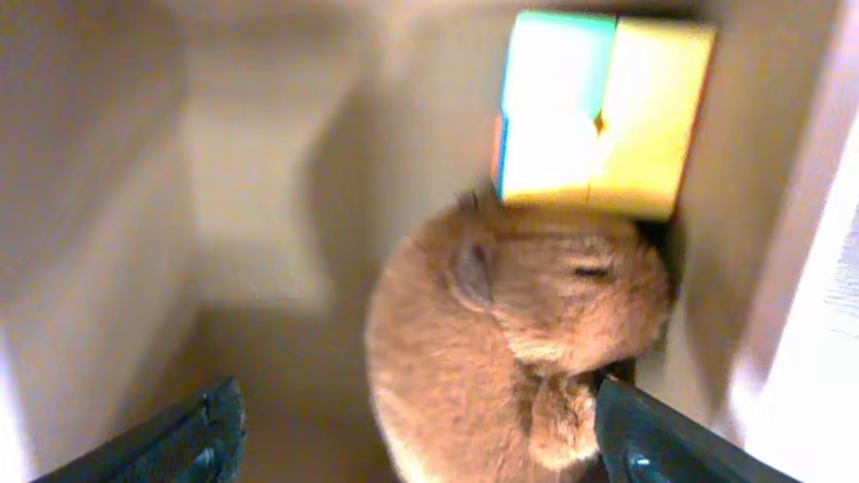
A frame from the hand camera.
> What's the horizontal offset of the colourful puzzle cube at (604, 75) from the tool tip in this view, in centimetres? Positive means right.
+4.8
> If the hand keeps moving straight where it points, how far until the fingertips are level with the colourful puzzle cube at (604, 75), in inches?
2.1
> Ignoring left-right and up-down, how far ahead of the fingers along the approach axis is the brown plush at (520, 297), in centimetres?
2.6
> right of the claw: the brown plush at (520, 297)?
yes
